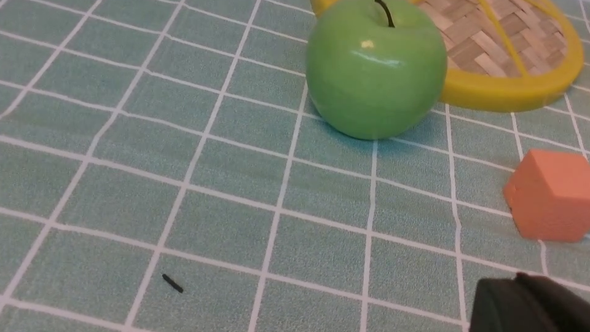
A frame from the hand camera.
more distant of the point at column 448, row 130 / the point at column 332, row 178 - the point at column 448, row 130
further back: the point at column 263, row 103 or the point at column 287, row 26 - the point at column 287, row 26
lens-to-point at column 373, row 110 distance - 11.8 inches
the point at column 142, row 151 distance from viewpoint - 11.3 inches
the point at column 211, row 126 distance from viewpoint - 12.3 inches
